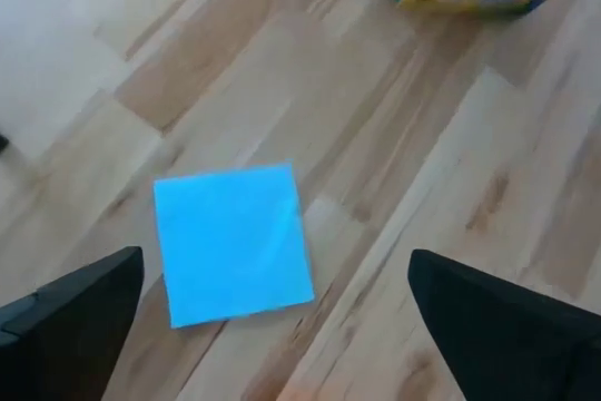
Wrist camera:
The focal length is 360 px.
The blue notepad at (232, 243) is roughly 0.076 m across.
From the blue notepad at (232, 243) to the table at (427, 145) it is 0.137 m.
Out of the table at (427, 145) and the blue notepad at (232, 243), the one further from the camera is the table.
